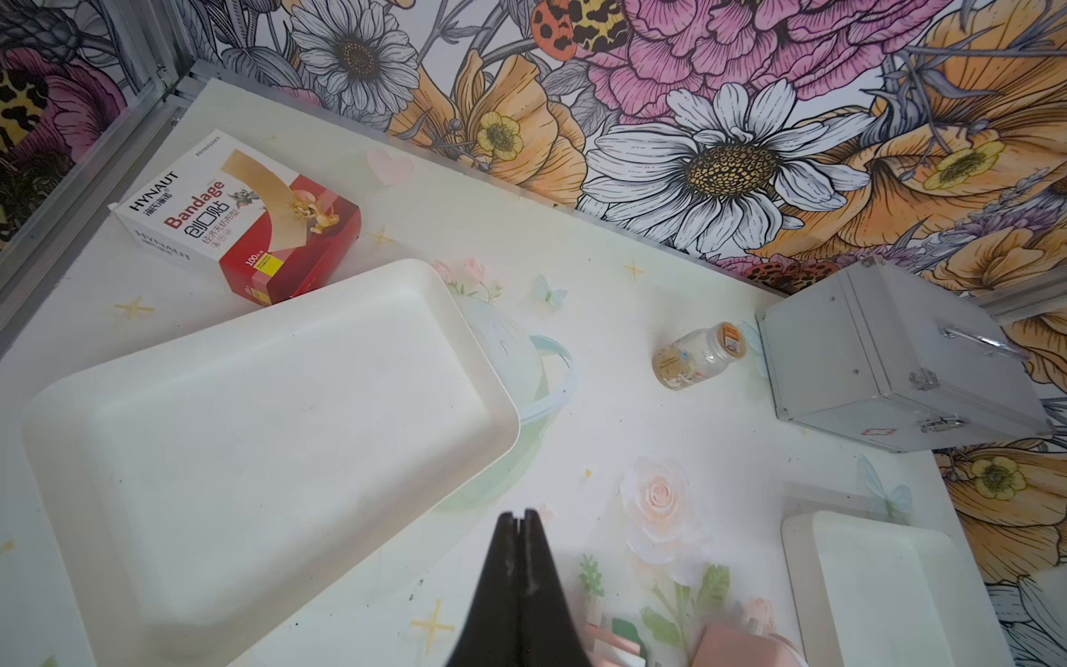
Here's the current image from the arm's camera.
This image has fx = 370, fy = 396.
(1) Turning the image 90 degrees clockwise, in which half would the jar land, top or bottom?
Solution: Bottom.
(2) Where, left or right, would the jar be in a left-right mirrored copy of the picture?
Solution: Left.
